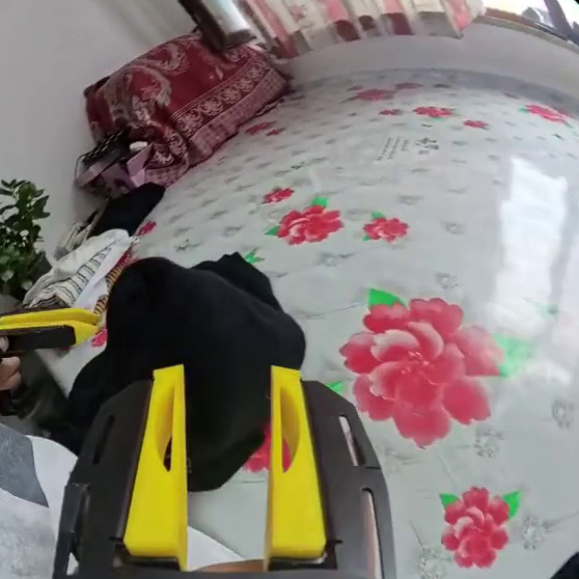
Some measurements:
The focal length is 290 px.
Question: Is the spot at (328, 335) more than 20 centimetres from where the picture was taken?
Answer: yes

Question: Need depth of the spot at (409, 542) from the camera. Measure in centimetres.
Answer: 25.8

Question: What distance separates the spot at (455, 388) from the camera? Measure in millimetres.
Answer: 387

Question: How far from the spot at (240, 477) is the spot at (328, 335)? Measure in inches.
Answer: 10.8

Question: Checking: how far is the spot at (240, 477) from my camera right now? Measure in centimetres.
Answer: 34.2

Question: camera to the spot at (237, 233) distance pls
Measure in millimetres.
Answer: 830

